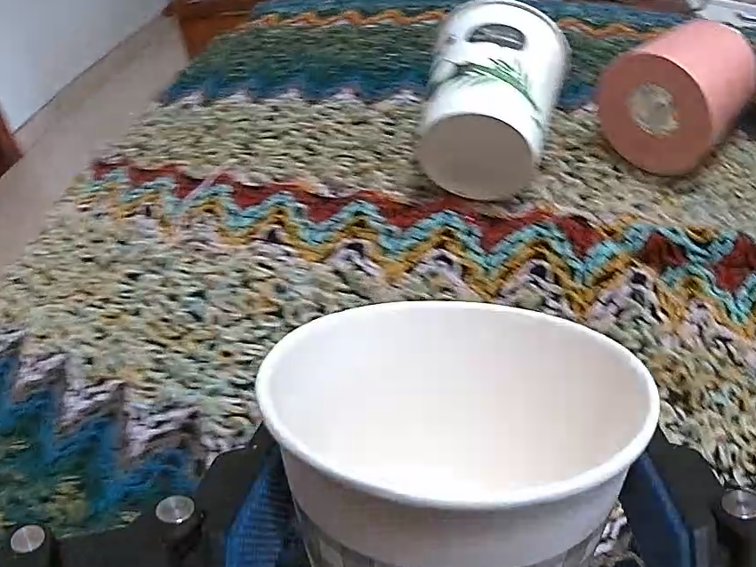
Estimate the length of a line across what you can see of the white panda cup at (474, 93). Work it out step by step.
Actual span ≈ 5.1 cm
Opposite edges: (429, 81), (550, 115)
Span in the image = √((550 - 429)² + (115 - 81)²) = 126 px
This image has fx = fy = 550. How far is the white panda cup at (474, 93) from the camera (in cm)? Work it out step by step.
Distance = focal length · actual span / span in the image = 550 · 5.1 / 126 = 22.3 cm
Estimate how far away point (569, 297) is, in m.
0.19
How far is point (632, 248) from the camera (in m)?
0.21
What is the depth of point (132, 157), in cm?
27.1
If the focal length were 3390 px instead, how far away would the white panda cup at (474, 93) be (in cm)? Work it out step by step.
Distance = focal length · actual span / span in the image = 3390 · 5.1 / 126 = 137.2 cm
